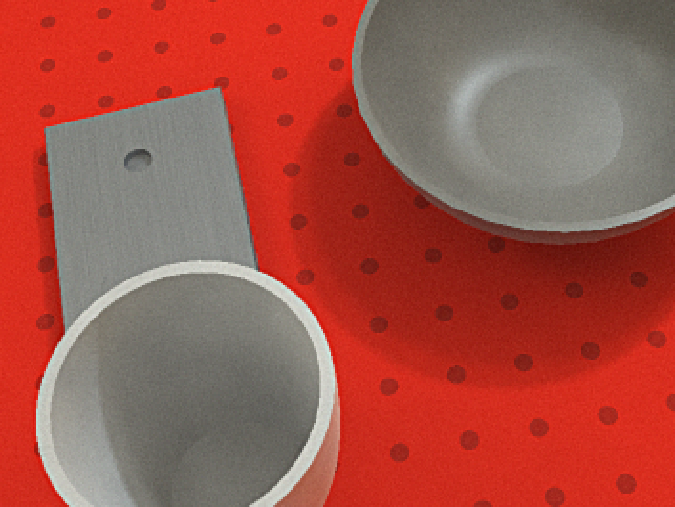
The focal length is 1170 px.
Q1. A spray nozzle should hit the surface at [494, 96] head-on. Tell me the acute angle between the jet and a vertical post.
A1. 1°

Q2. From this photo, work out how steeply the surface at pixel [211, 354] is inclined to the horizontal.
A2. 79°

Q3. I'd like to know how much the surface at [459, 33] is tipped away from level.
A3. 44°

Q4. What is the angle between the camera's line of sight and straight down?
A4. 29°

